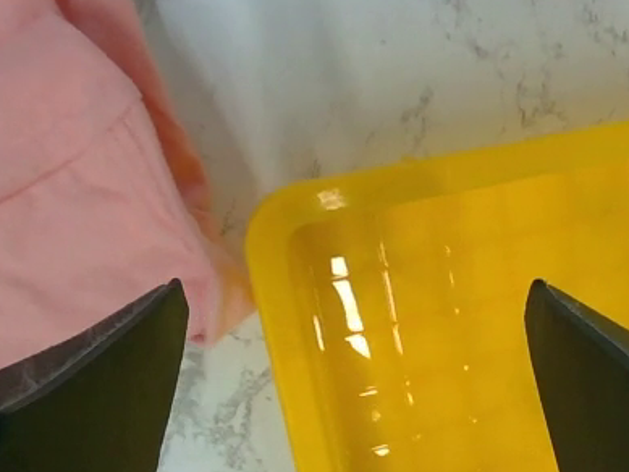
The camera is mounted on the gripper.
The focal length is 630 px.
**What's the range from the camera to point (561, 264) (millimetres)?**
265 mm

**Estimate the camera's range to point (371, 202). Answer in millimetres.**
190 mm

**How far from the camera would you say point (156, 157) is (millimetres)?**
237 mm

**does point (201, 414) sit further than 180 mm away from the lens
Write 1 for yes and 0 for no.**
1

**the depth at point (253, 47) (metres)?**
0.236 m

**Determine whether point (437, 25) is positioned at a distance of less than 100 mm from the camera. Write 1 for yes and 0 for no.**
0

